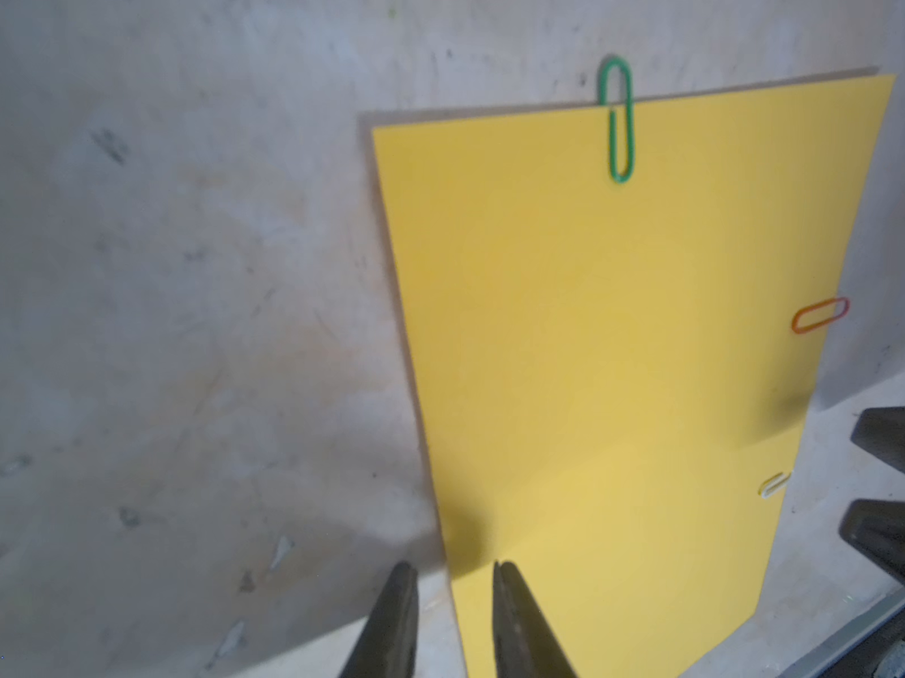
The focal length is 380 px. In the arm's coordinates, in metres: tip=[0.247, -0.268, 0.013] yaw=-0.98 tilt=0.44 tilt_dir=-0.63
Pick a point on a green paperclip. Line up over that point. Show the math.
Green paperclip: pixel (613, 62)
Going straight down, the gripper lands at: (444, 574)
Gap right in the picture ~ 0.036 m
Gap up in the picture ~ 0.105 m
Picture right, in the arm's axes = (cos(yaw), sin(yaw)) = (cos(-0.98), sin(-0.98)) = (0.557, -0.830)
Picture up, in the arm's axes = (-sin(yaw), cos(yaw)) = (0.830, 0.557)
Move = gap right * picture right + gap up * picture up = 0.036 * (0.557, -0.830) + 0.105 * (0.830, 0.557) = (0.107, 0.029) m
Goal = tip + move = (0.247, -0.268) + (0.107, 0.029) = (0.354, -0.239) m
Distance to move = sqrt(0.107**2 + 0.029**2) = 0.111 m
Lined up before the move (within 0.02 m)? 0.111 >= 0.02, so no
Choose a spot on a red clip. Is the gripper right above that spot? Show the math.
Red clip: pixel (839, 300)
Going straight down, the gripper lands at: (444, 574)
Gap right in the picture ~ 0.142 m
Gap up in the picture ~ 0.054 m
Picture right, in the arm's axes = (cos(yaw), sin(yaw)) = (cos(-0.98), sin(-0.98)) = (0.557, -0.830)
Picture up, in the arm's axes = (-sin(yaw), cos(yaw)) = (0.830, 0.557)
Move = gap right * picture right + gap up * picture up = 0.142 * (0.557, -0.830) + 0.054 * (0.830, 0.557) = (0.124, -0.088) m
Goal = tip + move = (0.247, -0.268) + (0.124, -0.088) = (0.371, -0.356) m
Distance to move = sqrt(0.124**2 + (-0.088)**2) = 0.152 m
Lined up (within 0.02 m)? 0.152 >= 0.02, so no
